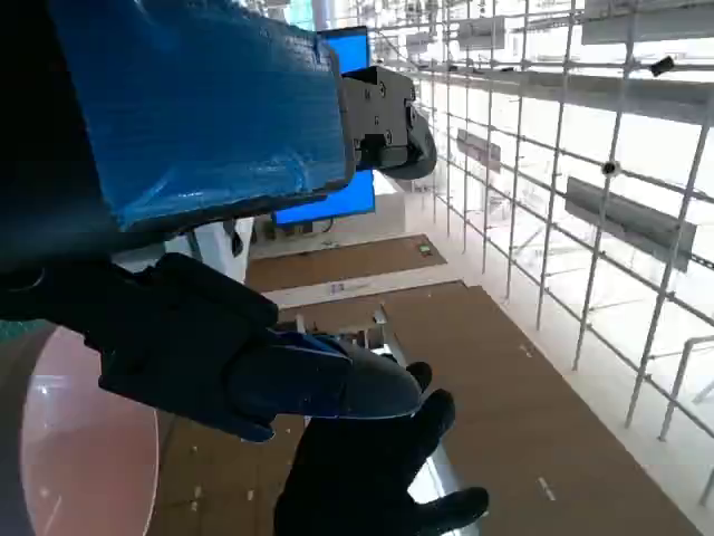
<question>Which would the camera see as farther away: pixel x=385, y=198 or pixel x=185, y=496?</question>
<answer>pixel x=385, y=198</answer>
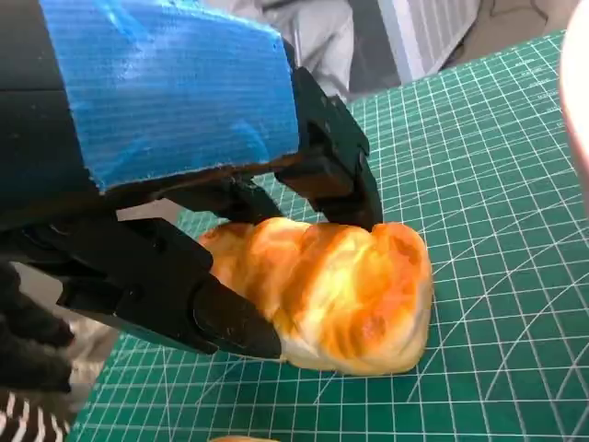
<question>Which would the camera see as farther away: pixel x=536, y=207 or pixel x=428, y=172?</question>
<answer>pixel x=428, y=172</answer>
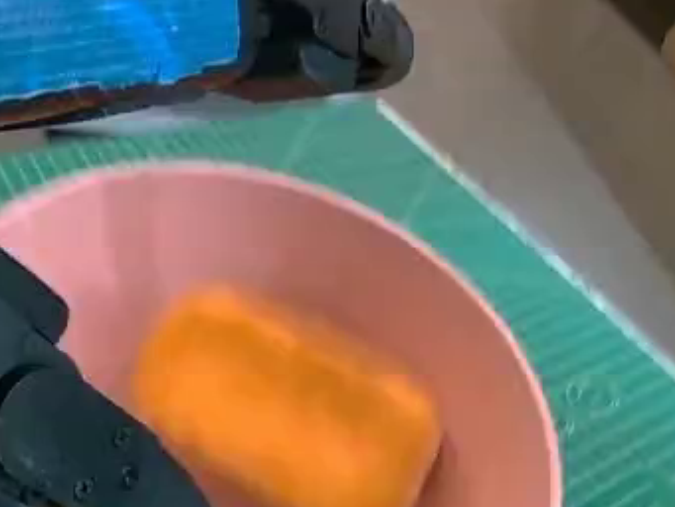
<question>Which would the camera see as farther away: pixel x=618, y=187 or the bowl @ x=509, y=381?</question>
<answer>pixel x=618, y=187</answer>
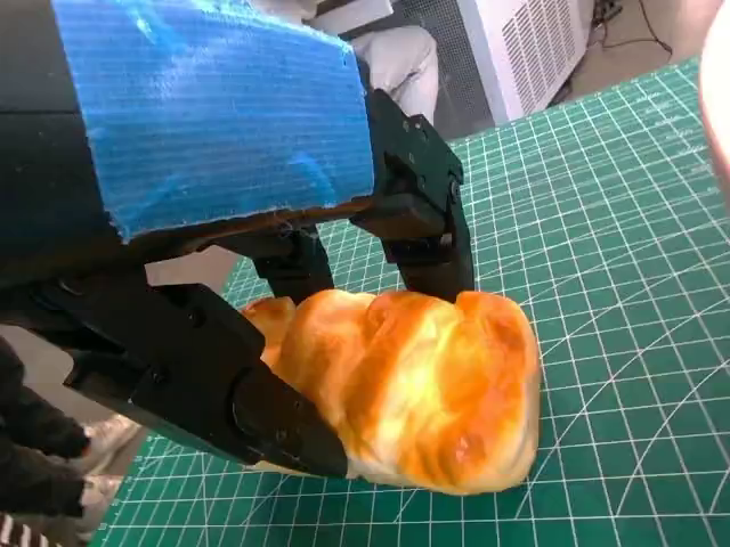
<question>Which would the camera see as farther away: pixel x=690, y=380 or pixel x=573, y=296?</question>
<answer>pixel x=573, y=296</answer>
